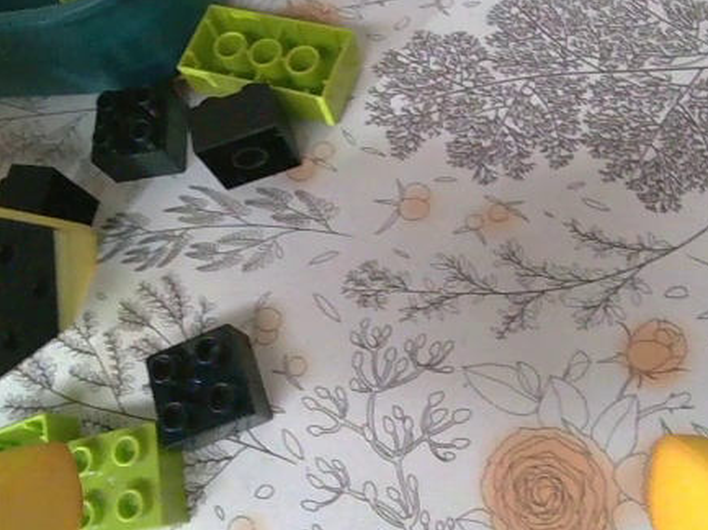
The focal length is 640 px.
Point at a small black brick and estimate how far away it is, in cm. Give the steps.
Pixel: (208, 386)
Opposite edges: (153, 403), (257, 367)
Span in the image = √((257 − 153)² + (403 − 367)²) = 110 px
Physical span ≈ 3.5 cm
Depth = focal length × physical span / span in the image = 640 × 3.5 / 110 = 20.4 cm
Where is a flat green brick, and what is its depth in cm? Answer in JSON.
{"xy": [131, 478], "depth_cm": 19.7}
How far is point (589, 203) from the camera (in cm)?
22.2
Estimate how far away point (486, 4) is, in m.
0.261
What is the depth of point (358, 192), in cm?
24.1
